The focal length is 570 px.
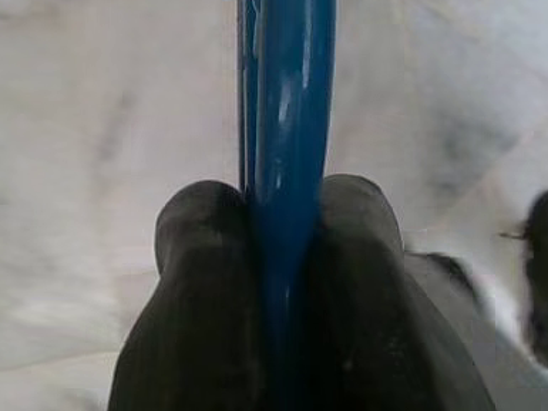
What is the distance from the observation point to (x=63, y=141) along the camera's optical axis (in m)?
0.62

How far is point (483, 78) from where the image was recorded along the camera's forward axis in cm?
60.1

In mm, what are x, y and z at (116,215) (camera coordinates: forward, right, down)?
(628, -179, 12)

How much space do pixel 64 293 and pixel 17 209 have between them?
11.1 cm

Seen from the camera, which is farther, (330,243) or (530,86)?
(530,86)

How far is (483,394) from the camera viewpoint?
0.209 feet

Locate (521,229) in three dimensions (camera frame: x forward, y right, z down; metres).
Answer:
(0.616, 0.257, 0.025)

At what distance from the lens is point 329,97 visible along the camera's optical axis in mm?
71

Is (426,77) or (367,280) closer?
(367,280)

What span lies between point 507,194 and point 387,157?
0.425 feet

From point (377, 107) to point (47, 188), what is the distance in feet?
1.24

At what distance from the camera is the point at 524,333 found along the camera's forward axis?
62.8 centimetres

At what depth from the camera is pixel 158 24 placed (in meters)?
0.60

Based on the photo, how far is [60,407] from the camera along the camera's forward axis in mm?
644

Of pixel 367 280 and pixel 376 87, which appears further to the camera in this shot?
pixel 376 87

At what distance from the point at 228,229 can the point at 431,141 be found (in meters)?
0.56

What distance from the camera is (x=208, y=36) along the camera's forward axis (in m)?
0.60

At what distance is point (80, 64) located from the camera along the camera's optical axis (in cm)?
61.1

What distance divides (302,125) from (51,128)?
0.61 metres

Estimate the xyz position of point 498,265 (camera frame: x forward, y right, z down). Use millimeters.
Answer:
(619, 235, 63)

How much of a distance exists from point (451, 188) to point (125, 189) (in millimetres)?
353
